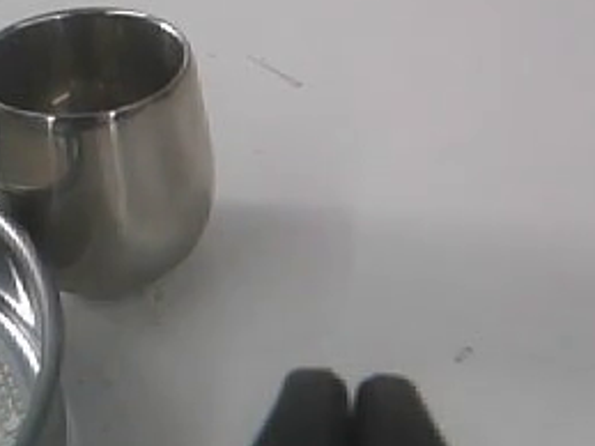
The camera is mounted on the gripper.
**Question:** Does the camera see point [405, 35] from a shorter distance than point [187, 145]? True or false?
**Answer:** False

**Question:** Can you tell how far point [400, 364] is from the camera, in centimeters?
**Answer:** Approximately 37.4cm

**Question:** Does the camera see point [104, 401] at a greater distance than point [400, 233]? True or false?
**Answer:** False

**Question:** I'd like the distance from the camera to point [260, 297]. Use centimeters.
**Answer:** Approximately 40.1cm

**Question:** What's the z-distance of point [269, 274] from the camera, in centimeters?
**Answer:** Approximately 41.0cm

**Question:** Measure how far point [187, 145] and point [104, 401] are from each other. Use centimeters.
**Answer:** Approximately 8.6cm

